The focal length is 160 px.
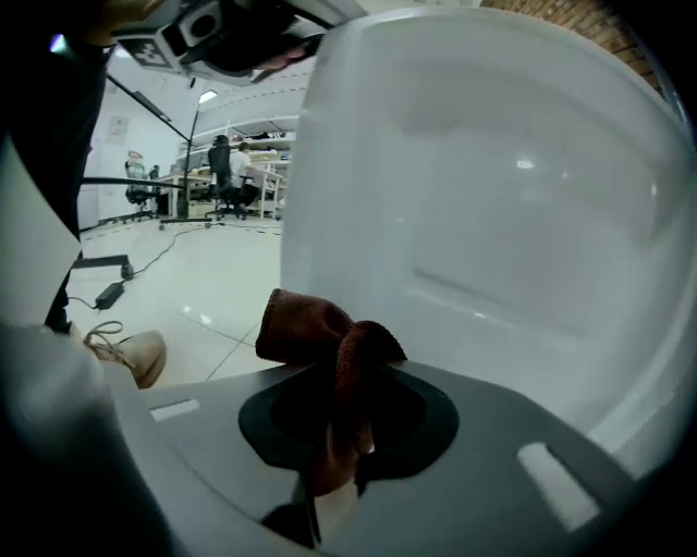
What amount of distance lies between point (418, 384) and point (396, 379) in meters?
0.01

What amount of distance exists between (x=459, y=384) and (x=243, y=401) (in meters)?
0.08

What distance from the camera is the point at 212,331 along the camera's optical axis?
28.1cm

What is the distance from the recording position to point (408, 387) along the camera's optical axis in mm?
61

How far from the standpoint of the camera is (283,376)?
0.07 meters

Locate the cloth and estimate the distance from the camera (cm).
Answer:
(326, 337), 9.6 cm

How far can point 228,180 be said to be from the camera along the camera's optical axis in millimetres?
1734

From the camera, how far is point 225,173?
167.4 cm

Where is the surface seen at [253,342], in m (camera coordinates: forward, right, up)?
(0.291, -0.196, -0.140)

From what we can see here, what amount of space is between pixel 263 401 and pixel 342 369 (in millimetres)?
49

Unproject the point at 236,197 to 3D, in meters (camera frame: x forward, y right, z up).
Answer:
(2.062, -1.707, 1.139)

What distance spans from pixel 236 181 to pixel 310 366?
2.77 meters

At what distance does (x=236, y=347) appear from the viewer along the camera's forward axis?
0.874ft

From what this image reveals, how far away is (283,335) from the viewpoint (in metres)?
0.09

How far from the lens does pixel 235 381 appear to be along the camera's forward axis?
53 mm
